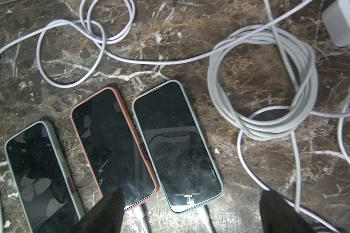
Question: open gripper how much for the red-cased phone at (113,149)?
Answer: 79 mm.

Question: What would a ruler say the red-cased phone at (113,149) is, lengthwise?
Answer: 151 mm.

